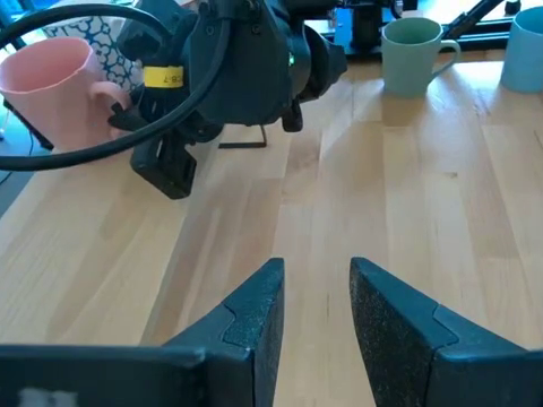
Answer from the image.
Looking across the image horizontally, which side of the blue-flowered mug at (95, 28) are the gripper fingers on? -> Right.
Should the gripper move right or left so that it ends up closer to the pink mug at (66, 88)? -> Left.
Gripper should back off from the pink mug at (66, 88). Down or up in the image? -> Down.
